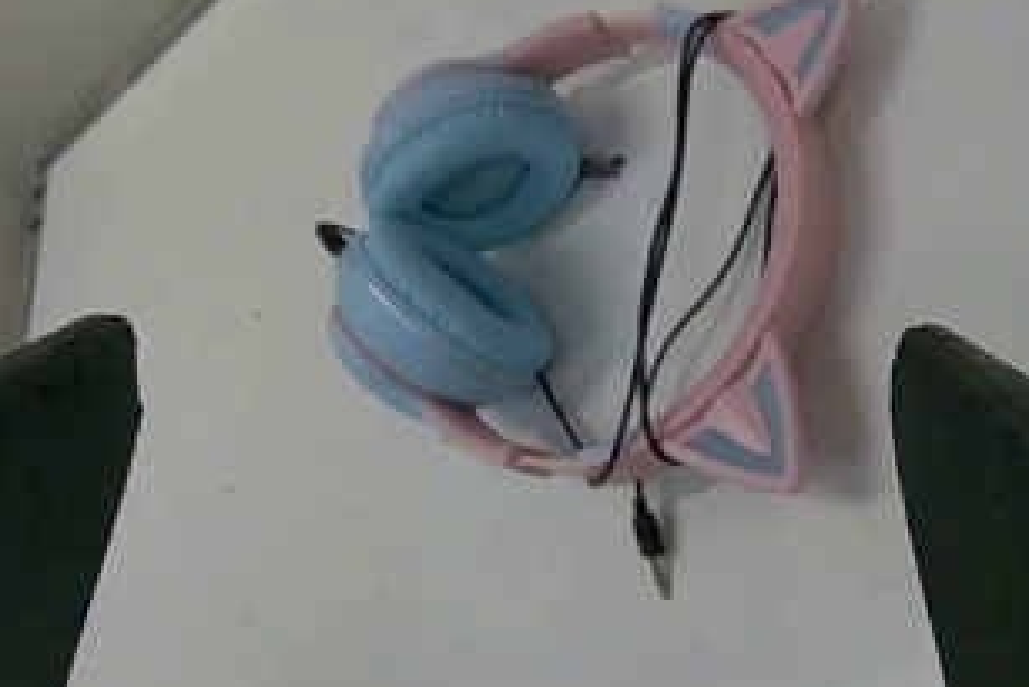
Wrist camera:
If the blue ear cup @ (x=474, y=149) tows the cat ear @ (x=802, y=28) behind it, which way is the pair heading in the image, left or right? left
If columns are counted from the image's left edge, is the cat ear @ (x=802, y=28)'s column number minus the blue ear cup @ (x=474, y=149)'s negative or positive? positive
